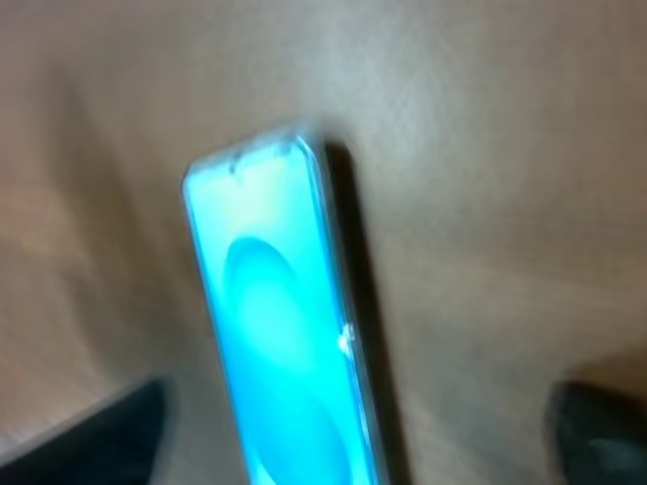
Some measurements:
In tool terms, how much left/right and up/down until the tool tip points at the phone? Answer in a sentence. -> Go 32 mm to the left and 32 mm up.
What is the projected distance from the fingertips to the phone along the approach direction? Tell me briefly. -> 53 mm from the fingertips.
